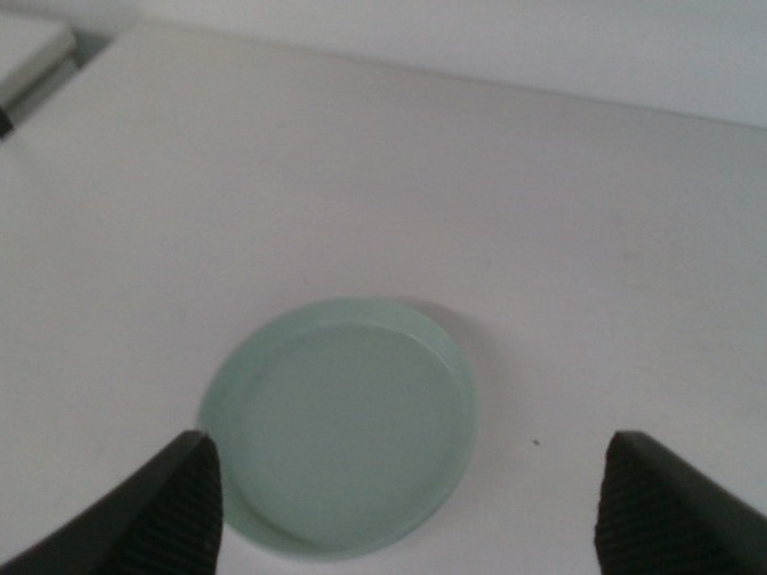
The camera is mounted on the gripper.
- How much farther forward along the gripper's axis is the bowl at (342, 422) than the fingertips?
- 317 millimetres
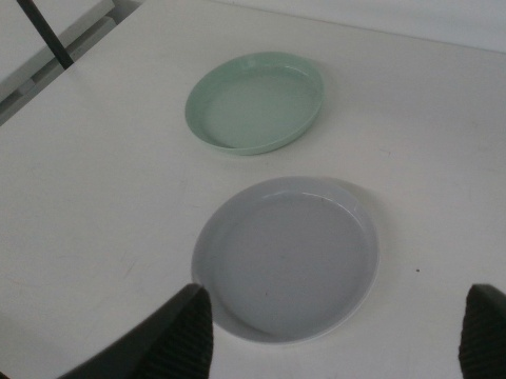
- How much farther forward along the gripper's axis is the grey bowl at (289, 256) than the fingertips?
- 324 millimetres
